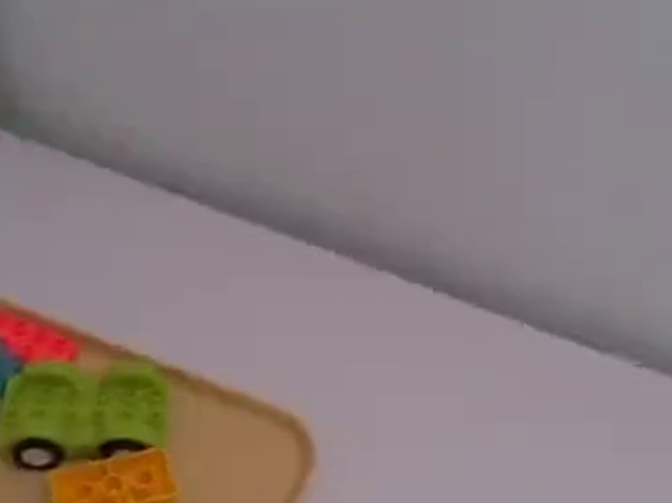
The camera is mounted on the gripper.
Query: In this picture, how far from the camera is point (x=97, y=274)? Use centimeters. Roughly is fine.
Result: About 53 centimeters
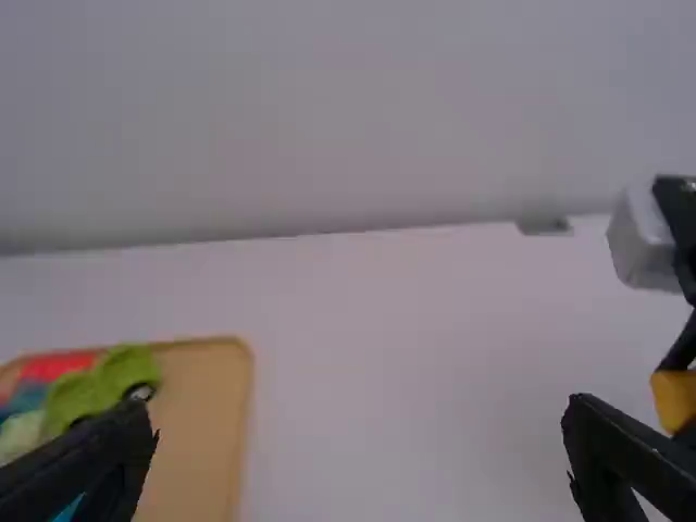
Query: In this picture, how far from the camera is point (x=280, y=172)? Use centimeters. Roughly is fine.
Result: About 53 centimeters
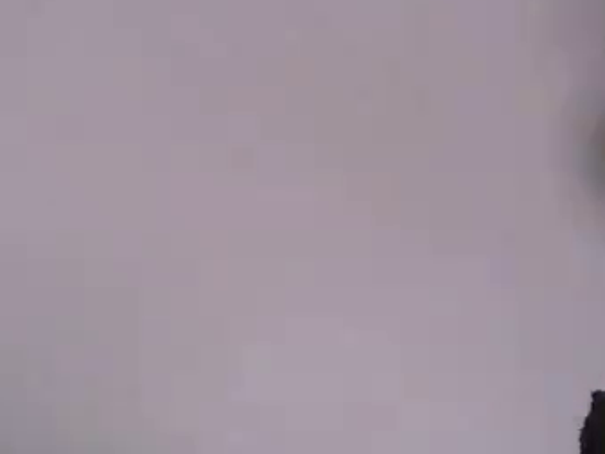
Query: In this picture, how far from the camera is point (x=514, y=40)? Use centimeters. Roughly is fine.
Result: About 24 centimeters
